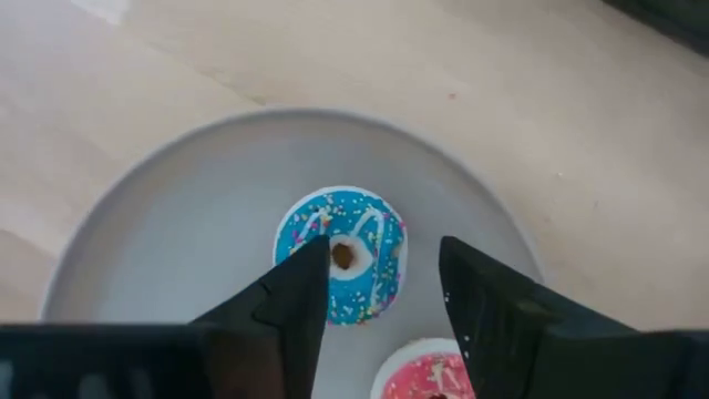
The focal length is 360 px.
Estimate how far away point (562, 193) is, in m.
0.144
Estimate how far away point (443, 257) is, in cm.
10.3
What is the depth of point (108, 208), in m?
0.131
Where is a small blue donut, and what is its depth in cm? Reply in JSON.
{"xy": [343, 212], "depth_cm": 12.5}
